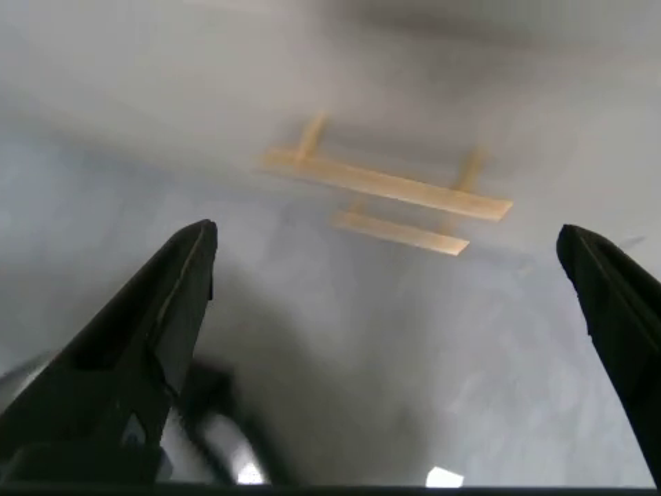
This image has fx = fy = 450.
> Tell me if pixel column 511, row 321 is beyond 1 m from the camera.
no
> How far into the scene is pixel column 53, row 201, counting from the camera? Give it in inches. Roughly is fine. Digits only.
32
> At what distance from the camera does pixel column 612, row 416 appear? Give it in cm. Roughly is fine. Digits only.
61
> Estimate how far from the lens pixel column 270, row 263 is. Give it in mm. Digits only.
727
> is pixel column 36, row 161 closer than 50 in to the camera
yes
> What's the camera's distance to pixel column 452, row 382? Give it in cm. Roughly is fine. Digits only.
66
